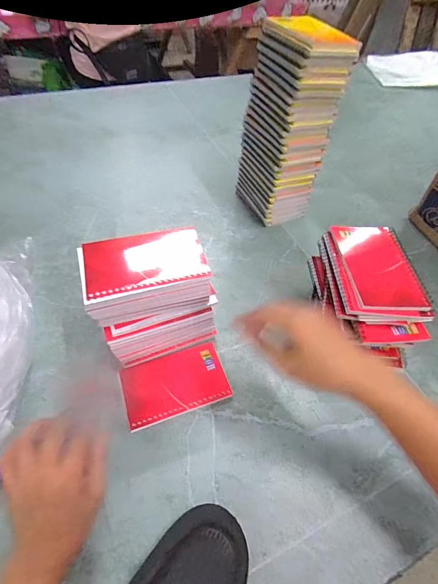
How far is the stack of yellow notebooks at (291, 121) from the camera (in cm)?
55.3
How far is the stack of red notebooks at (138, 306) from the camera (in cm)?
40.4
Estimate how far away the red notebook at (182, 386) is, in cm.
40.9
